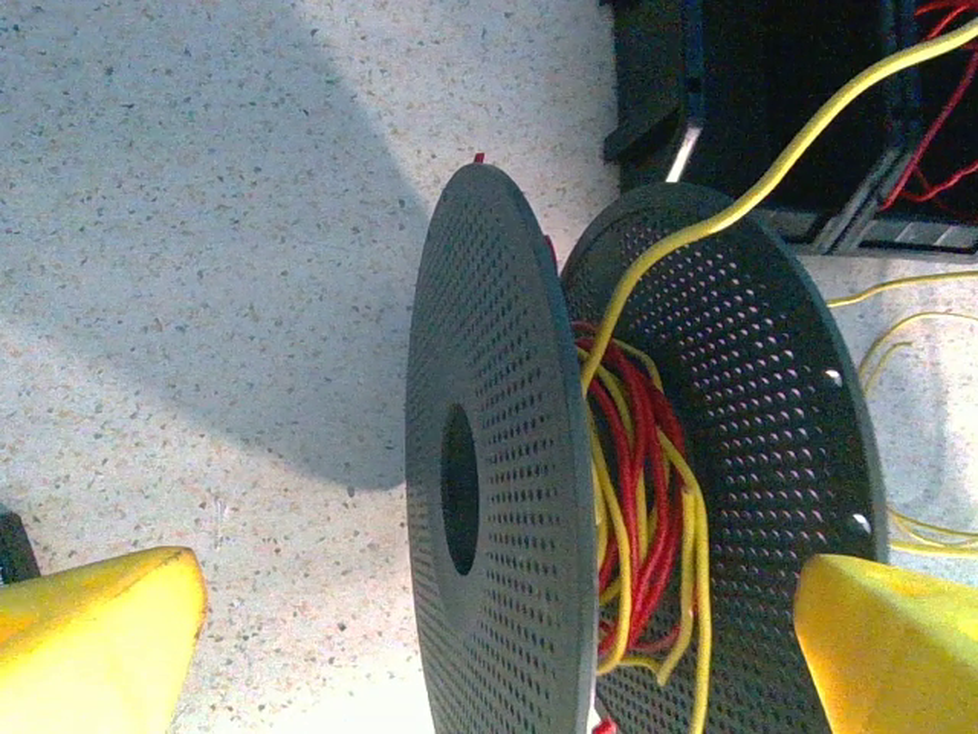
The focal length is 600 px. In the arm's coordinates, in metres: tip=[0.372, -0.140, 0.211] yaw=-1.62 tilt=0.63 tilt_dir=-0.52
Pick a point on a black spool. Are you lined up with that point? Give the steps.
Black spool: pixel (505, 459)
Where the gripper would land, going straight down: (369, 470)
Offset right in the image ~ 0.014 m
Offset up in the image ~ 0.017 m
Image right, in the arm's axes = (cos(yaw), sin(yaw)) = (cos(-1.62), sin(-1.62)) = (-0.049, -0.999)
Image up, in the arm's axes = (-sin(yaw), cos(yaw)) = (0.999, -0.049)
Move = offset right * image right + offset up * image up = 0.014 * (-0.049, -0.999) + 0.017 * (0.999, -0.049) = (0.016, -0.015) m
Goal = tip + move = (0.372, -0.140) + (0.016, -0.015) = (0.388, -0.155) m
Distance to move = sqrt(0.016**2 + (-0.015)**2) = 0.022 m
Lined up (within 0.02 m)? 0.022 >= 0.02, so no
